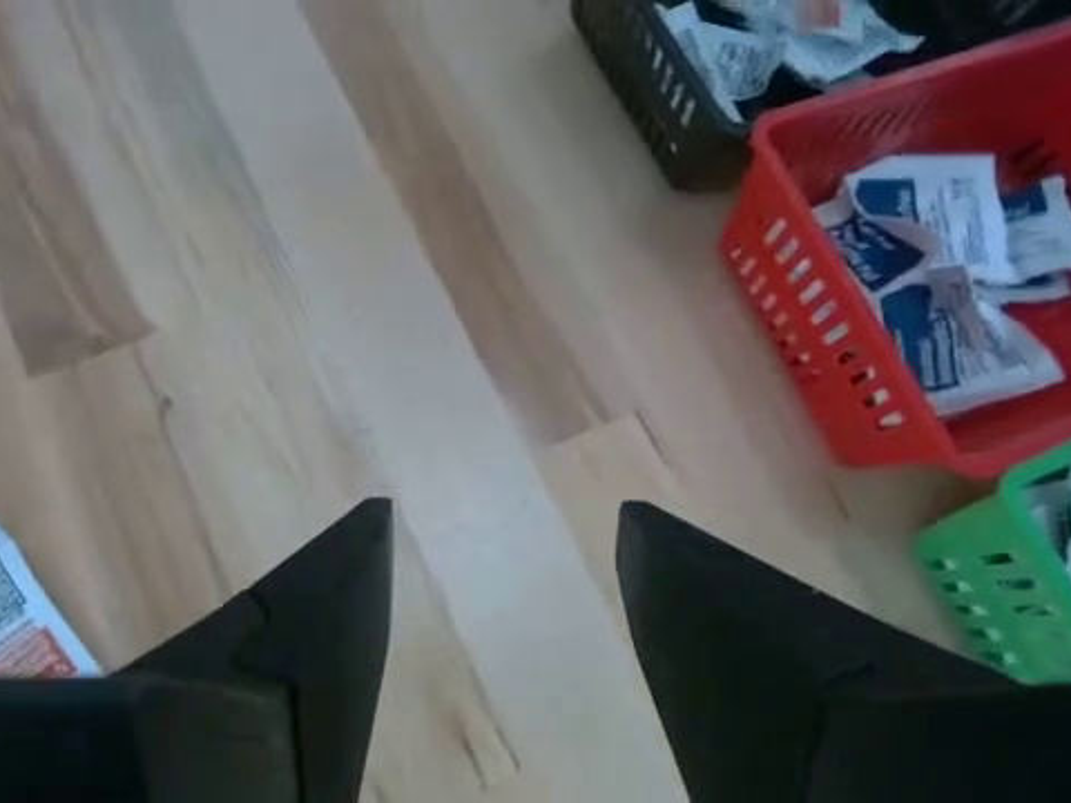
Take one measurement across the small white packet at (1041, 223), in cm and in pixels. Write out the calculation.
True size ≈ 3.3 cm
Edges: (1027, 188), (1061, 271)
Size in pixels = √((1061 - 1027)² + (271 - 188)²) = 90 px
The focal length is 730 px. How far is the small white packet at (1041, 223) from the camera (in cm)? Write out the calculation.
Distance from the camera = focal length × true size / size in pixels = 730 × 3.3 / 90 = 26.8 cm
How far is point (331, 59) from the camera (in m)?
0.270
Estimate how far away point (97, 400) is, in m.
0.221
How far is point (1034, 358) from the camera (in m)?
0.217
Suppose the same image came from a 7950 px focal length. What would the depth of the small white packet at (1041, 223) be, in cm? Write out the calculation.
Distance from the camera = focal length × true size / size in pixels = 7950 × 3.3 / 90 = 291.5 cm
